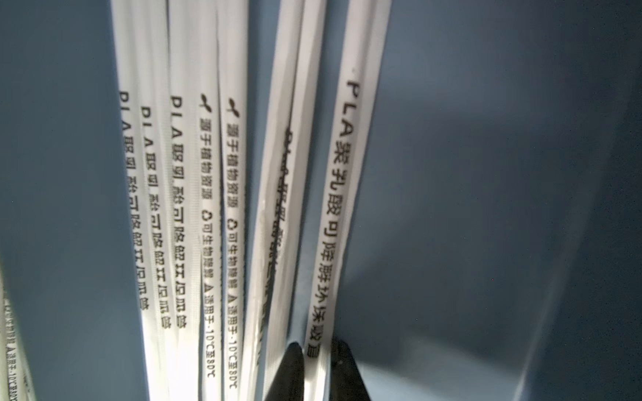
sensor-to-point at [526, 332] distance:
7.8 cm
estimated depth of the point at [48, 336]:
8.6 cm
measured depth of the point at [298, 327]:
9.5 cm
